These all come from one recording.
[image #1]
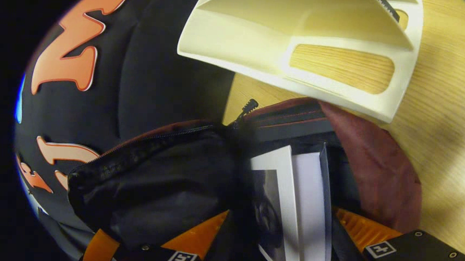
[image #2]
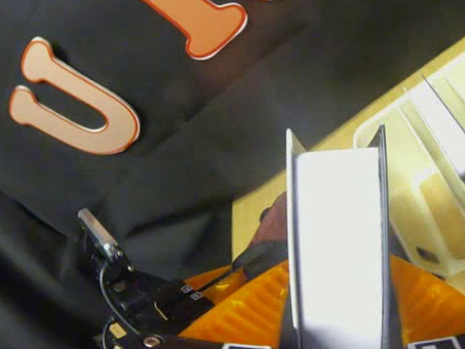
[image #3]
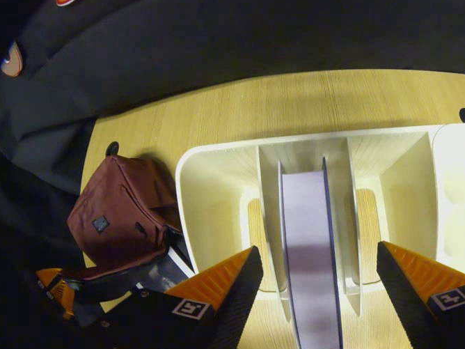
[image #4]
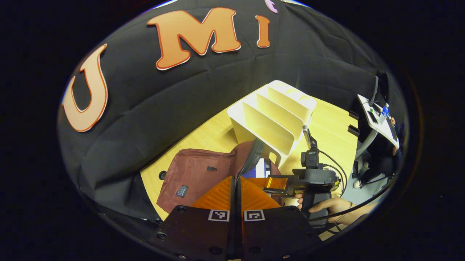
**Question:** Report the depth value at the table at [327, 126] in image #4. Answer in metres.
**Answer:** The depth is 0.457 m.

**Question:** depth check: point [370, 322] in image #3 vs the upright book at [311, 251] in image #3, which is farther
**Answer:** Point [370, 322] in image #3 is further away.

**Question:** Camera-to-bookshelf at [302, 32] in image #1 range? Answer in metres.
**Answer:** Maybe 0.218 m.

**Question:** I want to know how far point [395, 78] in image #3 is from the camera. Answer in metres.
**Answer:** About 0.331 m from the camera.

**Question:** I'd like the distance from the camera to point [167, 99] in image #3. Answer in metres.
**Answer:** 0.545 m from the camera.

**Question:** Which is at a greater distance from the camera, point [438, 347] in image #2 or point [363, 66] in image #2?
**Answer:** Point [363, 66] in image #2.

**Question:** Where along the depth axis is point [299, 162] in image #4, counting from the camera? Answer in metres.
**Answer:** Depth: 0.383 m.

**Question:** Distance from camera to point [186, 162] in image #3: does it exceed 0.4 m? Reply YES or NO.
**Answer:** NO

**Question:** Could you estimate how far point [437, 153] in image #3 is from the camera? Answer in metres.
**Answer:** Point [437, 153] in image #3 sits about 0.140 m away.

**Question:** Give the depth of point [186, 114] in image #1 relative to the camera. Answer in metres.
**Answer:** That's 0.486 m.

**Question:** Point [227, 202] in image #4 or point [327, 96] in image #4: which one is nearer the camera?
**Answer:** It's point [227, 202] in image #4.

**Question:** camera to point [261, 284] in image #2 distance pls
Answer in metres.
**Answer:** The depth is 0.129 m.

